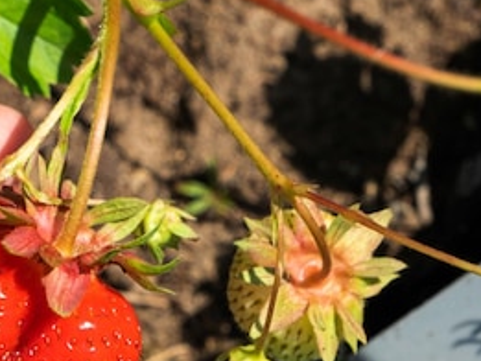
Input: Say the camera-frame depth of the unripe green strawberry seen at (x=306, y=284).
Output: 409 mm
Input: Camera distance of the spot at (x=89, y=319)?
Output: 402 mm
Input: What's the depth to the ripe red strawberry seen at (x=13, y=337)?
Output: 404 mm
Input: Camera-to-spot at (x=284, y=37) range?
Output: 568 mm
